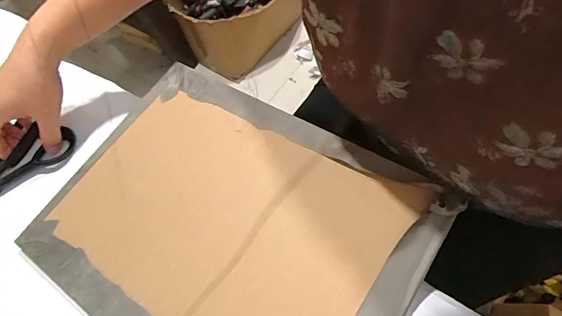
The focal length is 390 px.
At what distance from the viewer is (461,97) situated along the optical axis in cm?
22.7

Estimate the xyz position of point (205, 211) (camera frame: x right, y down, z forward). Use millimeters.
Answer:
(-73, 53, 385)

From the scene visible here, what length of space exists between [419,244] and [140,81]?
144.6 centimetres

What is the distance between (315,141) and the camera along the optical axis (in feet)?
1.279

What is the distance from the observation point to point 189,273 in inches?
14.08

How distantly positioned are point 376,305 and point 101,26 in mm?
401

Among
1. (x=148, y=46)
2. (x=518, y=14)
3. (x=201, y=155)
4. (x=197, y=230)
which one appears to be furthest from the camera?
(x=148, y=46)

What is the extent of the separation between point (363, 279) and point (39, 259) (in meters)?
0.319

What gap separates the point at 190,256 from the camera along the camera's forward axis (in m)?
0.365

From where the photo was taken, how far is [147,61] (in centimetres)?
157.3

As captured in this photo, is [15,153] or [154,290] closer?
[154,290]

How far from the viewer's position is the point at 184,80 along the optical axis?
1.528ft

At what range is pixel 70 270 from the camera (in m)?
0.384

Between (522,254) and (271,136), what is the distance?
1.015ft

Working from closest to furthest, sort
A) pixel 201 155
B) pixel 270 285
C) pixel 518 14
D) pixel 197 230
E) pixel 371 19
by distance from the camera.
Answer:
pixel 518 14
pixel 371 19
pixel 270 285
pixel 197 230
pixel 201 155

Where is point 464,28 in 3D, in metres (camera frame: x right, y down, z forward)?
(0.092, -0.065, 0.195)

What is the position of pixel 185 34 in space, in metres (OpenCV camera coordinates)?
(-0.337, -0.434, 1.375)

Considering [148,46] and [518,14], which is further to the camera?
[148,46]

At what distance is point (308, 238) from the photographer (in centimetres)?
35.0

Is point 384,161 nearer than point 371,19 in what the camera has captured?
No

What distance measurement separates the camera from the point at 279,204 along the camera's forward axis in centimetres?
37.0

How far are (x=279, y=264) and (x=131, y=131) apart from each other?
9.32 inches

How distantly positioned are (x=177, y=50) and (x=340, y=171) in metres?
1.155
